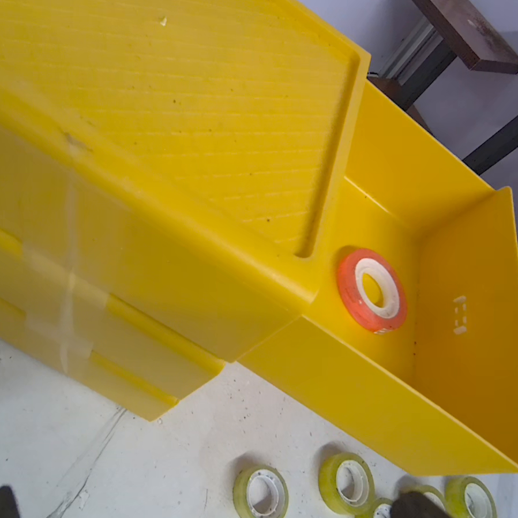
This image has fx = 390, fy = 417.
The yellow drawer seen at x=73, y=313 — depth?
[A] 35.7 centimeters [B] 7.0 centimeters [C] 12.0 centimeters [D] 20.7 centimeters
D

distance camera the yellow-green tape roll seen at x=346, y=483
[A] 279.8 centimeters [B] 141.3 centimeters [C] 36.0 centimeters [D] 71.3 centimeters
C

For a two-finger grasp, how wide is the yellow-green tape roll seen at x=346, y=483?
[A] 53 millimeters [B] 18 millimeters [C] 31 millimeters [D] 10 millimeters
A

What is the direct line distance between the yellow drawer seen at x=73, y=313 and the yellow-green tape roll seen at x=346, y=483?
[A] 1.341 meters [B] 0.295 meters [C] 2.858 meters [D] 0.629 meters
B

